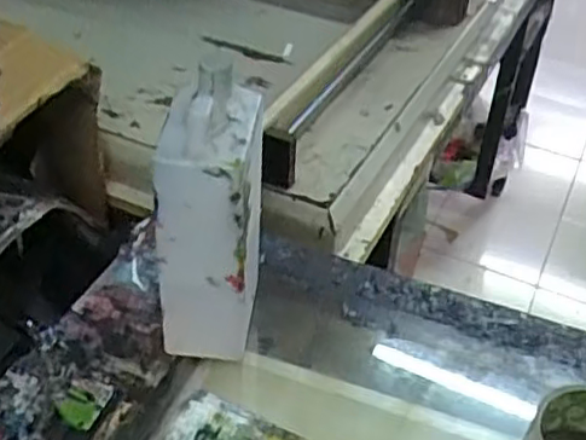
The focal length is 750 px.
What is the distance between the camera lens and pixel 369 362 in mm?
605

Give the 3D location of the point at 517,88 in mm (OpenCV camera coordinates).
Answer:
(480, -280, 1586)

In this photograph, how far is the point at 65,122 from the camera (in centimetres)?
74.2

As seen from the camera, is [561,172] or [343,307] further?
[561,172]

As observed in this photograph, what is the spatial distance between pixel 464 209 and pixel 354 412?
129.5 centimetres

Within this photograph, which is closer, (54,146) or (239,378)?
(239,378)

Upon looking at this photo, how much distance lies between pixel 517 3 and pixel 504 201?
828 millimetres

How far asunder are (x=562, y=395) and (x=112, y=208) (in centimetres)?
50.2

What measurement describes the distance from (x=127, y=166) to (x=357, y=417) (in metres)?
0.375

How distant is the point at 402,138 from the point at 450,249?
99.9 cm

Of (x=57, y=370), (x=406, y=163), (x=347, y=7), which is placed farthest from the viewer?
(x=347, y=7)

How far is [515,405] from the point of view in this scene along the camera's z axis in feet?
1.900

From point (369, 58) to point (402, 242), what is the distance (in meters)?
0.797

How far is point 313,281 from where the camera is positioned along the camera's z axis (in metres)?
0.653

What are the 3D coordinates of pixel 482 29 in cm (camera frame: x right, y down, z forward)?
(26.9, -27.0, 105.5)

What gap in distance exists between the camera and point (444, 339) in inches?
24.08

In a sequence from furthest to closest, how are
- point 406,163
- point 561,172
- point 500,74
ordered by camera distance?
point 561,172 → point 500,74 → point 406,163

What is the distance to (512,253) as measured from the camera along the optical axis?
2.008 meters

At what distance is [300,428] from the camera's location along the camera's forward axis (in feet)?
1.935

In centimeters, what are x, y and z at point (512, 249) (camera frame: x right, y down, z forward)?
(59.2, 8.0, 199.9)

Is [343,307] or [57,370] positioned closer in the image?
[57,370]

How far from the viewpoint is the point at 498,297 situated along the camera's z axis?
69.56 inches

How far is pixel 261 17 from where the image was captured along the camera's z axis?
105.3 cm
